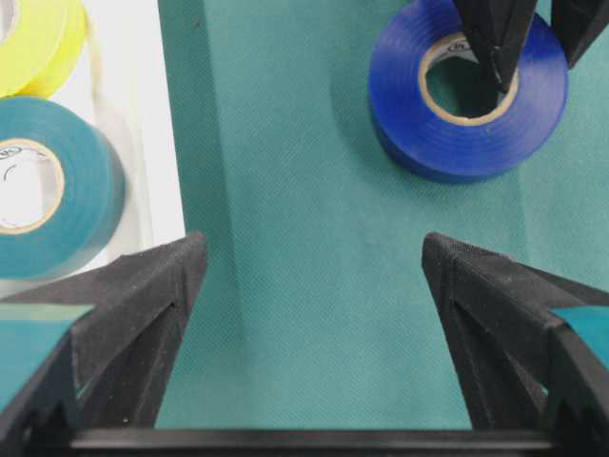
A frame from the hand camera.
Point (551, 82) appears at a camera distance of 8.9 inches.
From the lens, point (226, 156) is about 9.8 inches away.
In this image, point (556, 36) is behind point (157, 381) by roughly 3.6 inches.
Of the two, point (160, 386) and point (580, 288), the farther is point (160, 386).
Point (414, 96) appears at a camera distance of 9.0 inches.
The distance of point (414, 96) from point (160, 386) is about 5.8 inches.
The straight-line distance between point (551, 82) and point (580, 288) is 5.5 inches.
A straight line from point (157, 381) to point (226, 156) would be 5.1 inches long.
